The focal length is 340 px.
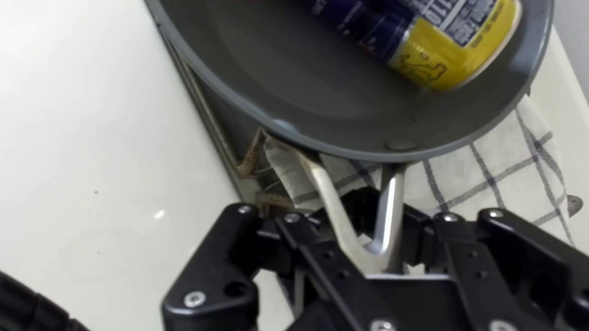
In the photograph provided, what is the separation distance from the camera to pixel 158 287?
18.8cm

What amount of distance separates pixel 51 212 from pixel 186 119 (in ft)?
0.280

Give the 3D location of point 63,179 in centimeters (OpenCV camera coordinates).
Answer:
(-12.5, 0.7, 18.1)

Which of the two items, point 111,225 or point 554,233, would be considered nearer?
point 111,225

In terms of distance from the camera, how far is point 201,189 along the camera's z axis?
0.654 feet

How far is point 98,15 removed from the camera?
19.3cm

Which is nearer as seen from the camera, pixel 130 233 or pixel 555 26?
pixel 130 233

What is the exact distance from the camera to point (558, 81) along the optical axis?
0.919 ft

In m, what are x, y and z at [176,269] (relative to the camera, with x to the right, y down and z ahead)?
(-0.068, 0.058, 0.192)

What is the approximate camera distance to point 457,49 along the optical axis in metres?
0.152

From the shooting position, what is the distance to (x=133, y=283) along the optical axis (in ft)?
0.607

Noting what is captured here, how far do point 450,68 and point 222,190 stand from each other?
0.138 metres

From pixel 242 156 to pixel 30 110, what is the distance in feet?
0.375

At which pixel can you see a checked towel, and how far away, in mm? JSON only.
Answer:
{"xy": [460, 174], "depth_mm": 206}

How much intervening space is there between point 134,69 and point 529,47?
0.683ft

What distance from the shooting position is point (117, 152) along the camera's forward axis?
18.9 centimetres

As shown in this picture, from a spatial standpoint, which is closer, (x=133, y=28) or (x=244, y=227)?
(x=244, y=227)

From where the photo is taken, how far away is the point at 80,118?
18.6 centimetres
